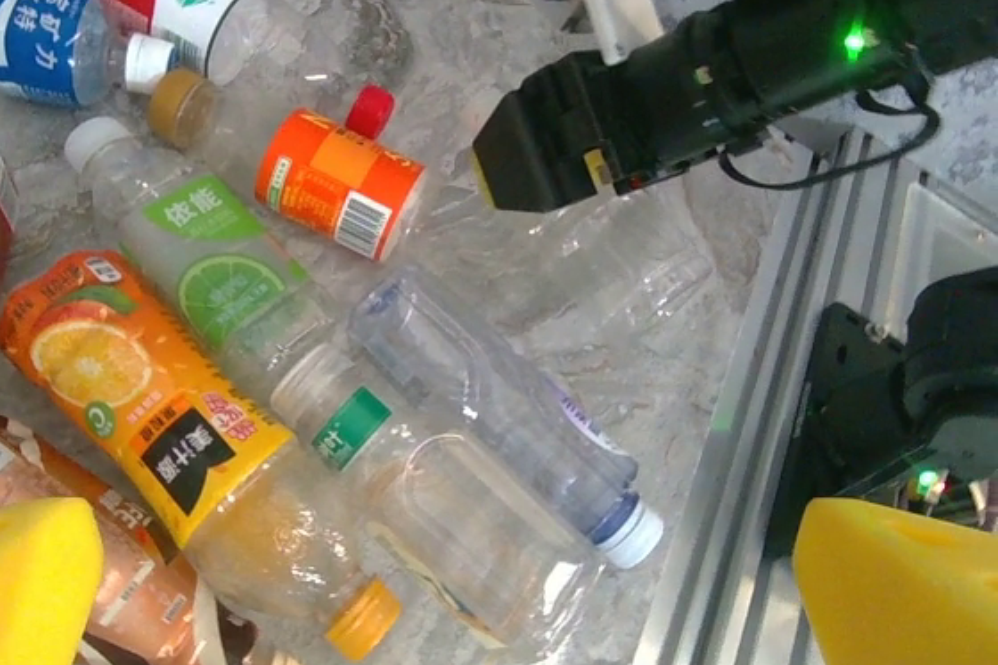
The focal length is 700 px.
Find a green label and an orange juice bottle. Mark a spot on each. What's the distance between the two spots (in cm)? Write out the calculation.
Green label: pixel (362, 416), depth ≈ 31.0 cm
Orange juice bottle: pixel (227, 478), depth ≈ 26.8 cm
Gap in the image plane ≈ 5.0 cm
Depth gap = 31.0 - 26.8 = 4.2 cm
Straight-line distance = √(gap in the image plane² + depth gap²) = √(5.0² + 4.2²) = 6.5 cm
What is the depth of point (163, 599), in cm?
25.6
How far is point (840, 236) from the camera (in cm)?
54.2
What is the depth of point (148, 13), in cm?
38.5
